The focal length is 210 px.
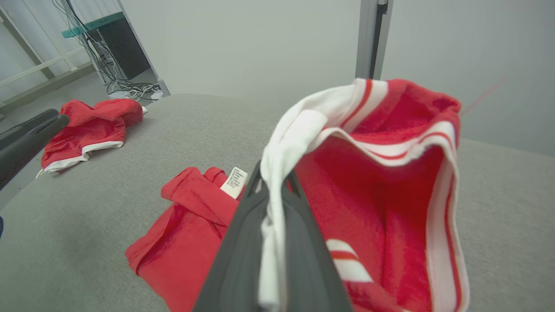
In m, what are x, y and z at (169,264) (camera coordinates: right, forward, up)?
(-0.105, 0.207, -0.110)

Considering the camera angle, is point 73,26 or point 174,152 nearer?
point 174,152

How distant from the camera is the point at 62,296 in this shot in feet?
0.73

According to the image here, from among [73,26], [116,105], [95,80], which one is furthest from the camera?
[95,80]

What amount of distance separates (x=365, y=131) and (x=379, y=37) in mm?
500

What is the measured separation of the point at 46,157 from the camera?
38.8cm

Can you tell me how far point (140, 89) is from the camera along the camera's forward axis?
1.61m

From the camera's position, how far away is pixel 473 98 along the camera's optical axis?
457 mm

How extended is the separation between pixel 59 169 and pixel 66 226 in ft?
0.52

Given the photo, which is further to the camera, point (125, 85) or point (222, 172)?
point (125, 85)

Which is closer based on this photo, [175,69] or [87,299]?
[87,299]

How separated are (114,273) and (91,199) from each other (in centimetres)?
15.2

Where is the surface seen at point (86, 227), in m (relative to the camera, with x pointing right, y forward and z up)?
(-0.257, 0.279, -0.101)

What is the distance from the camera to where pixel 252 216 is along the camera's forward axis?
70mm

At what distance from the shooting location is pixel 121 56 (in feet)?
5.61

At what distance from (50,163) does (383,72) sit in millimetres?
745

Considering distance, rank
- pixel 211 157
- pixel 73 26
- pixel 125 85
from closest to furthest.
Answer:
1. pixel 211 157
2. pixel 73 26
3. pixel 125 85

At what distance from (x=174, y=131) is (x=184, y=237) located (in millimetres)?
253

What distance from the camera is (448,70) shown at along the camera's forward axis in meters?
0.45

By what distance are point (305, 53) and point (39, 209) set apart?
660mm

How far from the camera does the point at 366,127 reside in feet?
0.35

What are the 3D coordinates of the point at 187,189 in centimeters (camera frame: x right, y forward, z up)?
(-10.0, 24.1, -4.1)

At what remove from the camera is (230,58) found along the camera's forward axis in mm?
753
